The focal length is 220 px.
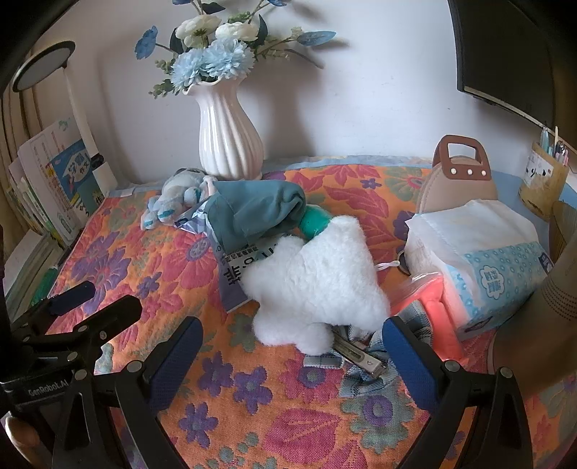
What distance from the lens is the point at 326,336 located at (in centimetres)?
12.5

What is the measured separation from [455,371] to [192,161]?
1.655 feet

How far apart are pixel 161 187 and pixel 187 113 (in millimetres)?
156

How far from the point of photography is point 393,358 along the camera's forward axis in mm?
90

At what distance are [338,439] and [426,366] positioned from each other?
7.7cm

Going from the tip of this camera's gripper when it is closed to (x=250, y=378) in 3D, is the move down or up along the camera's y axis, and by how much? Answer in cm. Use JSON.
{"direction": "down", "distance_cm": 4.5}

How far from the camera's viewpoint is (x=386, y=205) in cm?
24.0

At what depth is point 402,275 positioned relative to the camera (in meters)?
0.17

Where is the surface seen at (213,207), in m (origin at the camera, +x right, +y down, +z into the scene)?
(-0.063, -0.039, 0.169)

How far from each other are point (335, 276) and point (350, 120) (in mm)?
331

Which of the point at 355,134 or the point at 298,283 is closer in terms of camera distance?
the point at 298,283

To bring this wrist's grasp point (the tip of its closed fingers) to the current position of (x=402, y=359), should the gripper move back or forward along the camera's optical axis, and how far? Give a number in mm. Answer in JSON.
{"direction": "back", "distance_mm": 48}

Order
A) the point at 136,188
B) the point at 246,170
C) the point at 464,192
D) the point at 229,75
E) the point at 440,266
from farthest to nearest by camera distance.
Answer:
1. the point at 136,188
2. the point at 246,170
3. the point at 229,75
4. the point at 464,192
5. the point at 440,266

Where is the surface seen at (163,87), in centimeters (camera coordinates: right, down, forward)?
(-18.3, -24.2, 21.1)

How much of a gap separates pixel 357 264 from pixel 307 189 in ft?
0.61

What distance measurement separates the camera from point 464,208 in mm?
137

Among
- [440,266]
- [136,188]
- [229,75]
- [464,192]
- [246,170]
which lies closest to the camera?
[440,266]

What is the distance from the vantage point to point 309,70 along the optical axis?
270 millimetres

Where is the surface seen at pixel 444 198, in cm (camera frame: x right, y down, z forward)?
(13.6, -5.0, 15.8)

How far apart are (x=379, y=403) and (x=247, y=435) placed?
0.08m

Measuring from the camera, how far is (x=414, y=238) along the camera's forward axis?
5.90 inches

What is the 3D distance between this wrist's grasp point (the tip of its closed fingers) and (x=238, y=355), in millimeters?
53

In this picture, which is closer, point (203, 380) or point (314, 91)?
point (203, 380)

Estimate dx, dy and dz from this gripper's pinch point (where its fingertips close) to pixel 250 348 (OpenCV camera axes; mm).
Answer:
(-30, 29, 18)

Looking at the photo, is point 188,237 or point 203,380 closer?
point 203,380

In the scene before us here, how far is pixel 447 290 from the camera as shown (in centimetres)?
10.8

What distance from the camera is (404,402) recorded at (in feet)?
0.34
